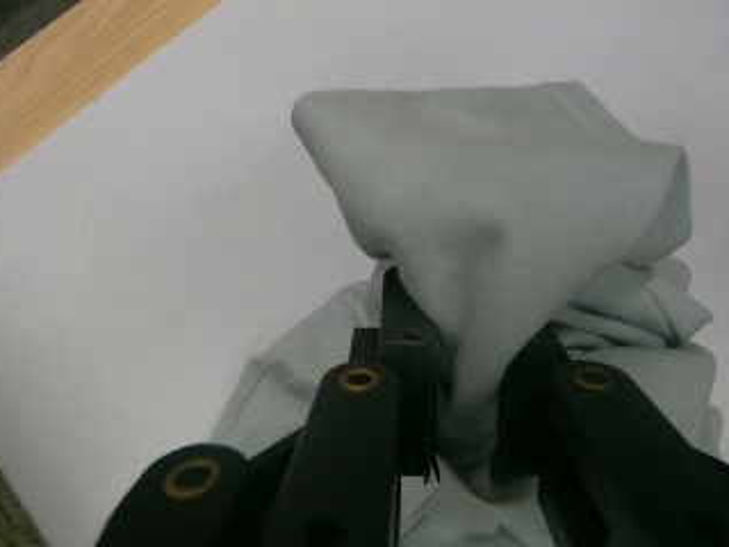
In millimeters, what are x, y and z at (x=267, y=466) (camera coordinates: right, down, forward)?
(-13, 26, 68)

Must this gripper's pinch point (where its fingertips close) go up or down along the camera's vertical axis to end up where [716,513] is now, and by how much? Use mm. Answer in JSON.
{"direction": "down", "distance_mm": 16}

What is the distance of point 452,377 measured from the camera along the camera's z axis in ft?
0.29

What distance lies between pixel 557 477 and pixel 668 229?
47mm

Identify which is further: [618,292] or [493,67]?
[493,67]

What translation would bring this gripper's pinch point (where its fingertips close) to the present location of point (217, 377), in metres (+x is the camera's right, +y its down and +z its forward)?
(-0.104, 0.054, 0.188)

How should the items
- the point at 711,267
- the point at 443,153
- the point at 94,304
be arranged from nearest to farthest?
the point at 443,153 → the point at 711,267 → the point at 94,304

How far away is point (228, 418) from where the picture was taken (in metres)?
0.29

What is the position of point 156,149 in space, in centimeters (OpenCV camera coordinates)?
(-13.8, -8.3, 33.8)

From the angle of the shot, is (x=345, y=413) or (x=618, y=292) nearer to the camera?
(x=345, y=413)

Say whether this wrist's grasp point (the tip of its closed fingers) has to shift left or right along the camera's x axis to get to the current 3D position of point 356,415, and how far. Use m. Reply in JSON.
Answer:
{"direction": "left", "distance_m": 0.018}

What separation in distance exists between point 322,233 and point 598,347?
230 millimetres

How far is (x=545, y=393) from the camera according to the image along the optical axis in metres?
0.07

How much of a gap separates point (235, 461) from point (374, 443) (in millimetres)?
17

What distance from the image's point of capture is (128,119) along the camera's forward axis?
1.129ft

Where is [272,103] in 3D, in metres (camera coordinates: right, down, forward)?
(-0.062, -0.114, 0.337)

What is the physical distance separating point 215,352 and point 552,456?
0.26 m

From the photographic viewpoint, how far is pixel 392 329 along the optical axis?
0.09 meters

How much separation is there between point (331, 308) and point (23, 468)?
0.663 ft

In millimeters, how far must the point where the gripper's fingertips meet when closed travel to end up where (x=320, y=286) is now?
199

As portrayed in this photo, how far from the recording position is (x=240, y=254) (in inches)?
12.45

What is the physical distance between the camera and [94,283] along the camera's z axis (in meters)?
0.32

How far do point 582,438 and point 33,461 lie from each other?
1.110ft

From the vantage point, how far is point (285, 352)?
0.969 ft

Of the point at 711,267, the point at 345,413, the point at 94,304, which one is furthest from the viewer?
the point at 94,304

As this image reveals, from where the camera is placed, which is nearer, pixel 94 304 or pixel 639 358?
pixel 639 358

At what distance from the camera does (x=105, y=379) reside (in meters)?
0.31
